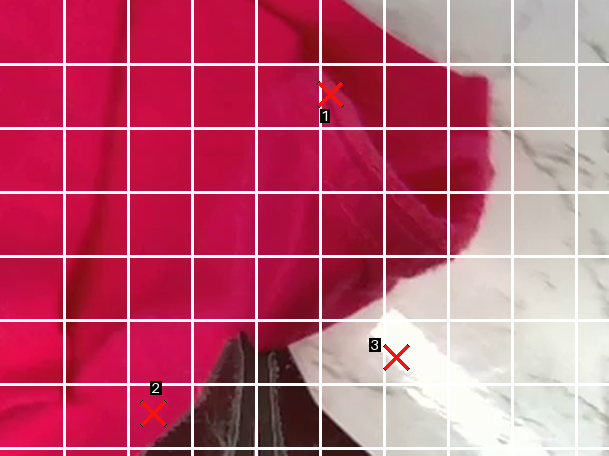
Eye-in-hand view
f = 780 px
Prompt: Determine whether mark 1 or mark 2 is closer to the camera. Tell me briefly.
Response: In the depth comparison of mark 1 and mark 2, the closer one is mark 1.

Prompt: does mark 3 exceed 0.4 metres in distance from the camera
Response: no

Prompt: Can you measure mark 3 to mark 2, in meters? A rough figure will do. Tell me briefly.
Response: The distance from mark 3 to mark 2 is 0.07 metres.

